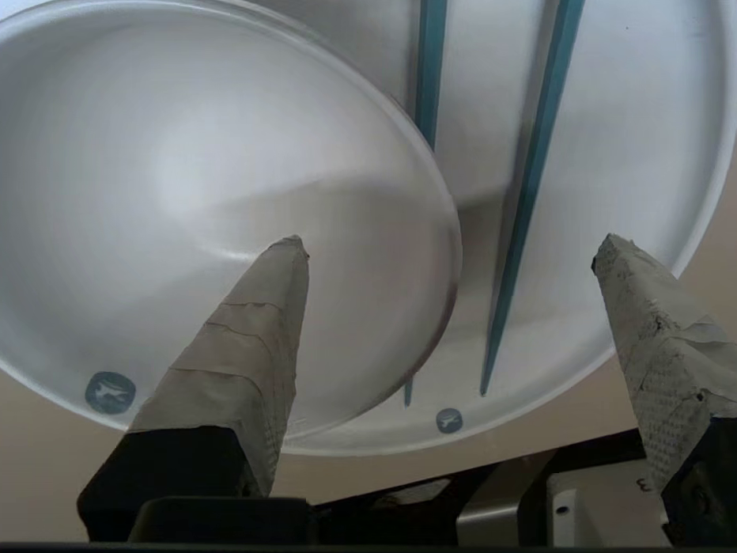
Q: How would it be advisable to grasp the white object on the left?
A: Gently, by its rim.
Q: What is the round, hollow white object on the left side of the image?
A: It is a bowl.
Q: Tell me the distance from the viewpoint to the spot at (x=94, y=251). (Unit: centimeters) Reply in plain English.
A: Looking through the camera, the spot at (x=94, y=251) is about 17 centimetres away.
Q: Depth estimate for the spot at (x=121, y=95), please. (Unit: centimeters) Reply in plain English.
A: From the viewpoint of this photo, the spot at (x=121, y=95) is 16 centimetres away.
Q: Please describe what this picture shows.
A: Two gripper fingers wrapped in worn, pale tape are positioned above a white bowl that overlaps a larger white dish bearing slender teal shapes, all on a beige surface.
